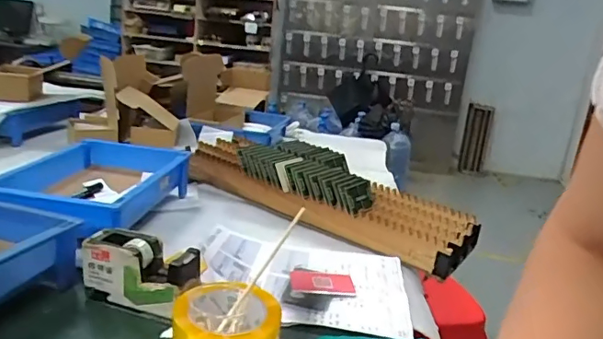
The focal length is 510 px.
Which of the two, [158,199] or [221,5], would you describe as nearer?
[158,199]

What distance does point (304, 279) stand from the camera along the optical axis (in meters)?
0.690

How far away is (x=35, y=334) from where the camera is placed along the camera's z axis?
0.554 meters

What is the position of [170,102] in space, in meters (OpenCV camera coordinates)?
(-0.345, -0.175, 1.352)

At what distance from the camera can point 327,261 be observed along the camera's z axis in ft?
2.512

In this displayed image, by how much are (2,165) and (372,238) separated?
2.591ft

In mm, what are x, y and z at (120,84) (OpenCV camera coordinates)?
(-422, -199, 1201)

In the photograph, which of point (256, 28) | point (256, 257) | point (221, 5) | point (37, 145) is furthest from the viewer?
point (256, 28)

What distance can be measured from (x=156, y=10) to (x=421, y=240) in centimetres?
235.4

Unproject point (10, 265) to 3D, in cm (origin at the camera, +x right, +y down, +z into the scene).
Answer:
(-30.2, 10.0, 53.4)

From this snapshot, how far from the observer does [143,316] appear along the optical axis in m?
0.592

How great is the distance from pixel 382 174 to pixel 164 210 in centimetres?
59.3

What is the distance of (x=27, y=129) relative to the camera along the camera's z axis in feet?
3.820

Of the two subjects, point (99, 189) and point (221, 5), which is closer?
point (99, 189)

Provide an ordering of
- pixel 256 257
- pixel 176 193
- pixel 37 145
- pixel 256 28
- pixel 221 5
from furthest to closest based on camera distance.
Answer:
pixel 256 28
pixel 221 5
pixel 37 145
pixel 176 193
pixel 256 257

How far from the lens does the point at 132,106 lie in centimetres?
113.0

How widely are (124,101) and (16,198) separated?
0.473 metres

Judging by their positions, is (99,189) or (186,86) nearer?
(99,189)

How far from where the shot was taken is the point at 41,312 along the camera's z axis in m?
0.577

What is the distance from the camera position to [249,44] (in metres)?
2.895

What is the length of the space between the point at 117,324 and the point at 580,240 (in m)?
0.483

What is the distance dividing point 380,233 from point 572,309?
483mm

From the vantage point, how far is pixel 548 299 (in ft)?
1.117
